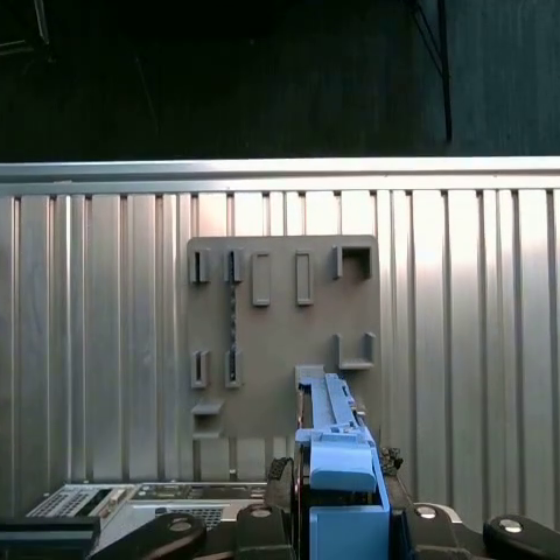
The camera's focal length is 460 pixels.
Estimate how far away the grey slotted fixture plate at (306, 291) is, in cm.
49.7
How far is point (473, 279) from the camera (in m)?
0.51
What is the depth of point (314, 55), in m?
1.33
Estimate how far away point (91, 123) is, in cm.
133.8
